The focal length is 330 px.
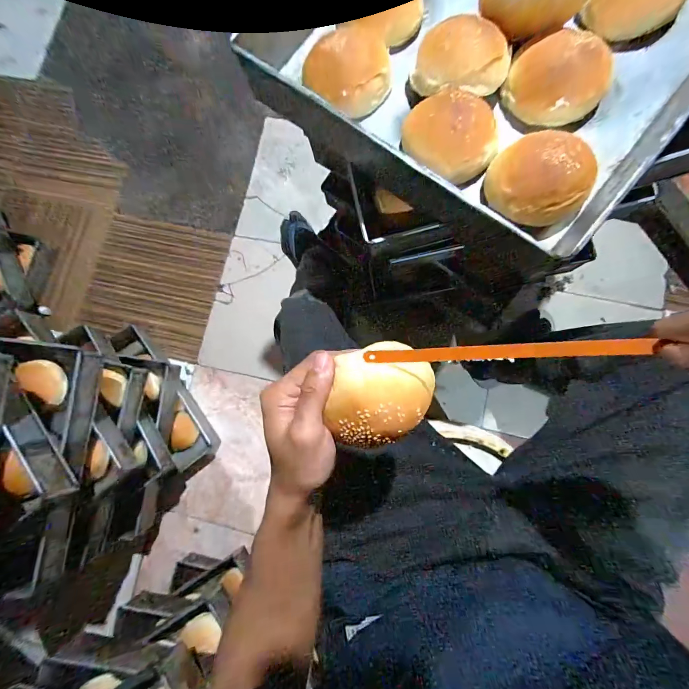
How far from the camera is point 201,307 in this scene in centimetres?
105.8

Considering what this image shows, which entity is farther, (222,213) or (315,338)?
(222,213)

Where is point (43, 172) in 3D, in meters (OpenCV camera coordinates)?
(-0.976, -0.558, 1.076)

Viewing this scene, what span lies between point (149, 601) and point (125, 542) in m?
0.135

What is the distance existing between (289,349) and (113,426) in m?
0.434

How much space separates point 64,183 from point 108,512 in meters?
1.056

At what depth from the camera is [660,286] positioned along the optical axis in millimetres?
898

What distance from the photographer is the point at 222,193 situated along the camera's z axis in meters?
1.096

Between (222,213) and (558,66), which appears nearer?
(558,66)

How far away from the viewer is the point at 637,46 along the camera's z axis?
363 mm

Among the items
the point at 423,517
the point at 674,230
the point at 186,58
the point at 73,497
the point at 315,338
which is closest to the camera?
the point at 423,517

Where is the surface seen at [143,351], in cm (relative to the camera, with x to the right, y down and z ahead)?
(-55.5, 2.0, 91.8)

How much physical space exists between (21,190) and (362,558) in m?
1.358

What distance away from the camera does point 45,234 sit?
1.030 meters

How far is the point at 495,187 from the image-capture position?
1.125 feet

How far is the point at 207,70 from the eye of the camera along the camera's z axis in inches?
38.33

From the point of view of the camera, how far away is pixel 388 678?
33.5cm

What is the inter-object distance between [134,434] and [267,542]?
592 millimetres

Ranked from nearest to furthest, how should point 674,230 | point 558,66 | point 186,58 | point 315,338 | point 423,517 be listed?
point 558,66 → point 423,517 → point 315,338 → point 674,230 → point 186,58

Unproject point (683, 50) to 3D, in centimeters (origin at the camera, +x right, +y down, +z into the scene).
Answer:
(35.7, -30.9, 34.9)

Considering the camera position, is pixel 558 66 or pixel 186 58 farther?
pixel 186 58

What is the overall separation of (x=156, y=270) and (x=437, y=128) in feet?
3.292

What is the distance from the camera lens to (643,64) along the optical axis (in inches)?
14.05
